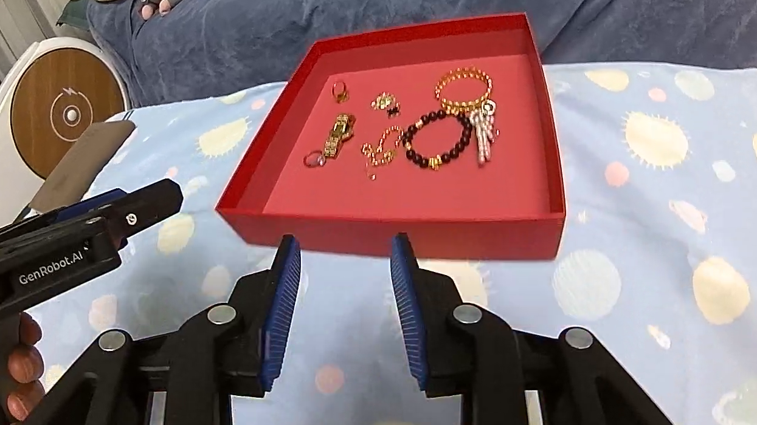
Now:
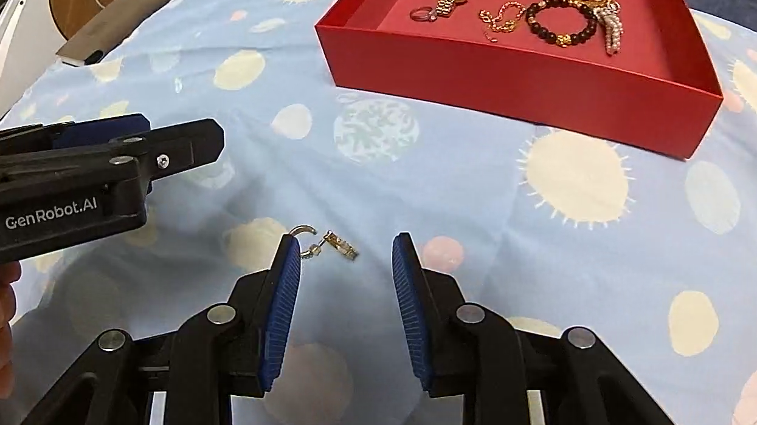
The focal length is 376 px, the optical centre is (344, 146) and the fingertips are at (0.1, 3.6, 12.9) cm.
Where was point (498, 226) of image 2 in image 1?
[371, 355]
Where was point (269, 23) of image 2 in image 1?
[195, 182]
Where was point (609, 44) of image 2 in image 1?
[481, 153]
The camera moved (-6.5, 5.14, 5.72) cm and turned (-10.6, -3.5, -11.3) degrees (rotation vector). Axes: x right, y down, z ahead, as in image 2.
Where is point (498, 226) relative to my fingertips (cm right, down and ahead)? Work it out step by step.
In image 1: (371, 355)
Lens distortion: too large to triangulate
Depth: about 16.3 cm
Right of the camera: about 7.2 cm
Down from the camera: about 3.8 cm
From the fingertips = (right, down, depth) - fingertips = (7.2, 3.8, 16.3) - (0.1, 3.6, 12.9) = (7.1, 0.2, 3.4) cm
Would closing now pinch that exact spot? no
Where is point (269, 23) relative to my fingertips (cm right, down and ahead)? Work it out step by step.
In image 1: (195, 182)
Lens distortion: too large to triangulate
Depth: about 32.7 cm
Right of the camera: about -6.9 cm
Down from the camera: about -11.2 cm
From the fingertips = (right, down, depth) - fingertips = (-6.9, -11.2, 32.7) - (0.1, 3.6, 12.9) = (-7.0, -14.8, 19.8) cm
Would closing now pinch that exact spot? no
